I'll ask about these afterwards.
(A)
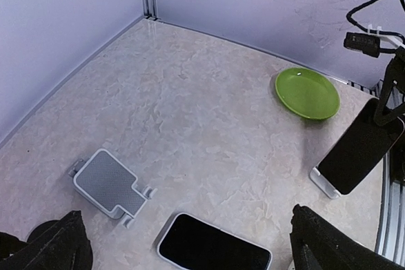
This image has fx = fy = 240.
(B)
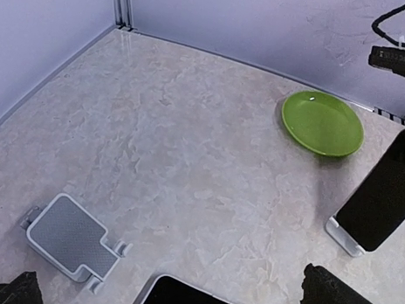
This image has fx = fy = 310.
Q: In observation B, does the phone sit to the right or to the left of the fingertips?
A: Right
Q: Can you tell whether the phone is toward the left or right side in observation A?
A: Right
